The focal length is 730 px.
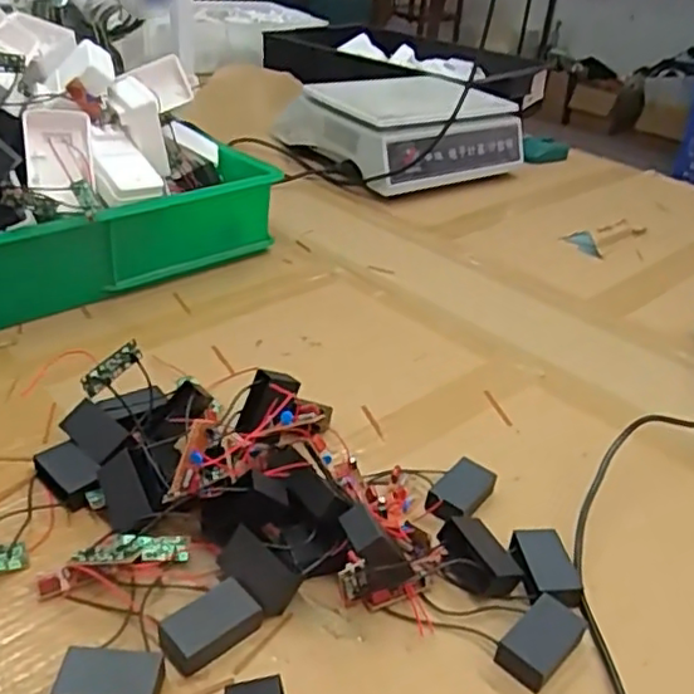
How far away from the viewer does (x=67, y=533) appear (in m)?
0.458

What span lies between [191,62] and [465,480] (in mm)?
1364

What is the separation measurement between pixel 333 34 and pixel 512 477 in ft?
4.464

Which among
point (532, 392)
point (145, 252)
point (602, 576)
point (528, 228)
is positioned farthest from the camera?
point (528, 228)

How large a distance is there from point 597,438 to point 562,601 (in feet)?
0.602

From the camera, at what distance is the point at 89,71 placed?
67.6cm

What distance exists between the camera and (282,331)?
681 mm

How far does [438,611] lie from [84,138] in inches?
20.26

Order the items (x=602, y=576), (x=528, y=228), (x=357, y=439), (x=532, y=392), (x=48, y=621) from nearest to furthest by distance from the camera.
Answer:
(x=48, y=621), (x=602, y=576), (x=357, y=439), (x=532, y=392), (x=528, y=228)

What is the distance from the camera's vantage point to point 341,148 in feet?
3.445

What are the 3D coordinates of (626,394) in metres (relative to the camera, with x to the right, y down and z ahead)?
(0.245, 0.041, 0.636)

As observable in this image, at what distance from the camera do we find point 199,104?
130.5 centimetres

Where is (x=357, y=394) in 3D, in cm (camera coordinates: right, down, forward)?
(0.9, 3.9, 60.6)

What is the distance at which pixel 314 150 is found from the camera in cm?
107.6

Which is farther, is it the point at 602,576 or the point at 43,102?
the point at 43,102

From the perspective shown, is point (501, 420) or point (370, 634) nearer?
point (370, 634)

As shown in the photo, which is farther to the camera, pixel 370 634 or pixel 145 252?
pixel 145 252

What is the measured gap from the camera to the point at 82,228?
636 millimetres

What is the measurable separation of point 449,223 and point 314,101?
284mm

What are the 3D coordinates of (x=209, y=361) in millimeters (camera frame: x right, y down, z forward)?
(-119, 12, 627)

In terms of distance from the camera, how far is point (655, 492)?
0.508 meters

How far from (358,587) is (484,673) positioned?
81mm

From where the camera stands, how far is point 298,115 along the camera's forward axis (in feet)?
3.544
